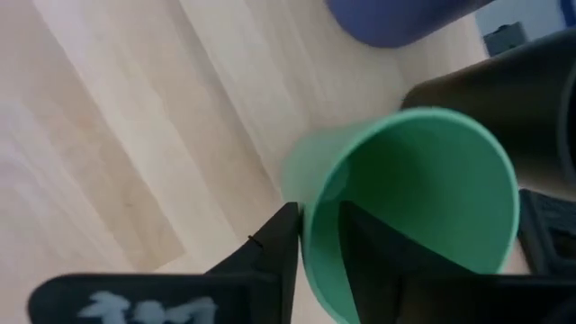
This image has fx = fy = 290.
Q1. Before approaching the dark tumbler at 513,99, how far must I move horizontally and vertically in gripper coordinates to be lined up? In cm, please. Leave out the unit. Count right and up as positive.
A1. [8.0, 3.9]

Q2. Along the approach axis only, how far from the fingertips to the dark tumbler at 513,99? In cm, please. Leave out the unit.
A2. 2.2

